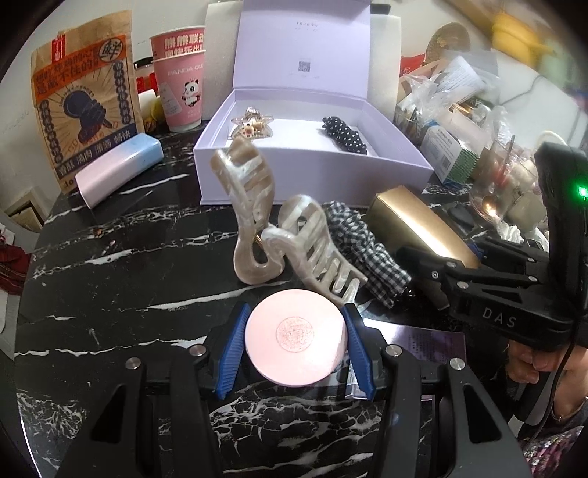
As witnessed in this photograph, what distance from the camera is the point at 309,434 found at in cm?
9.9

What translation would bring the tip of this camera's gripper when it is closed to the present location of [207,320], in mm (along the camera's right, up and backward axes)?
(-57, -13, -6)

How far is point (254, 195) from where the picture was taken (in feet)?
0.383

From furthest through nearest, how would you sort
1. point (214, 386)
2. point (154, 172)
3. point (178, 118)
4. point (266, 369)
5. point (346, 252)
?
point (178, 118) > point (154, 172) > point (346, 252) > point (266, 369) > point (214, 386)

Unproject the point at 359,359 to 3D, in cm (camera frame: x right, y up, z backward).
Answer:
(2.7, -4.5, -8.1)

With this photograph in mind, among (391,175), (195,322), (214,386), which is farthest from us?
(391,175)

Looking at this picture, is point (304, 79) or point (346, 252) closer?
point (346, 252)

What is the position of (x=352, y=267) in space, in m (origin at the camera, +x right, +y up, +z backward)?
(0.040, -0.012, -0.147)

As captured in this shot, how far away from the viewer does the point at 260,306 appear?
10.9 cm

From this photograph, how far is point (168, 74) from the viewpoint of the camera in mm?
212

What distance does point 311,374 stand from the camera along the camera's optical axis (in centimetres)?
9.0

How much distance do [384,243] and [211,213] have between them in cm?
15.4

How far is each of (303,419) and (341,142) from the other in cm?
31.2

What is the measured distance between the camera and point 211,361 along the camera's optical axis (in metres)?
0.072

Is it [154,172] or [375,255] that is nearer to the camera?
[375,255]

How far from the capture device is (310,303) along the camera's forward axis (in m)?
0.111

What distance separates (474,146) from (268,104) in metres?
0.336

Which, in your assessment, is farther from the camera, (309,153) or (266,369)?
(309,153)

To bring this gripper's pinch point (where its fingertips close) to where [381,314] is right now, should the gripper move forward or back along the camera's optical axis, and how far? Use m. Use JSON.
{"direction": "forward", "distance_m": 0.021}

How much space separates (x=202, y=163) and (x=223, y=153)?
0.257 ft

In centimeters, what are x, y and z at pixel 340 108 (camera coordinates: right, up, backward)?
(8.0, 23.9, -32.4)

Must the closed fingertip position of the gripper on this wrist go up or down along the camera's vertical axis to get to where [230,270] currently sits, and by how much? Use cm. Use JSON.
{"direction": "up", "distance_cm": 1.9}

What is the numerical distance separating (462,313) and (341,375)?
0.267ft

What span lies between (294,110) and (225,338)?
362 millimetres

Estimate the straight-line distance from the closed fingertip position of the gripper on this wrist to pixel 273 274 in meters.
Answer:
0.031

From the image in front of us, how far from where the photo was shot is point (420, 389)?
54 mm

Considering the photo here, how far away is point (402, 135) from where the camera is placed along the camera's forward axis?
0.752ft
